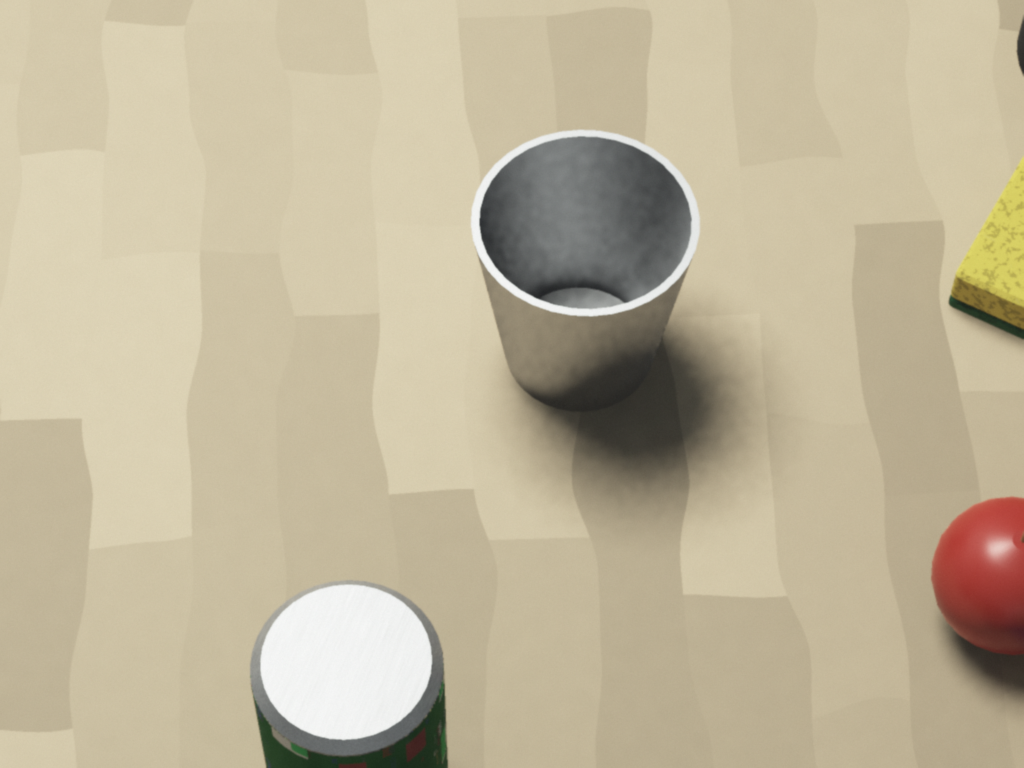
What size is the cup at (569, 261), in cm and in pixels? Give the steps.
Physical span ≈ 11.4 cm
Edges: (522, 388), (618, 135)
Span in the image = √((618 - 522)² + (388 - 135)²) = 271 px
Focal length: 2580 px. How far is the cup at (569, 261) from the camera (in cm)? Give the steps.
Distance = focal length · physical span / span in the image = 2580 · 11.4 / 271 = 108.5 cm
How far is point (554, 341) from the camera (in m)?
1.01
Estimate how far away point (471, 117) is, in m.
1.16
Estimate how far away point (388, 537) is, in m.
1.04
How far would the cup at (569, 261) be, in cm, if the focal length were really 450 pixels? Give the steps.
Distance = focal length · physical span / span in the image = 450 · 11.4 / 271 = 18.9 cm
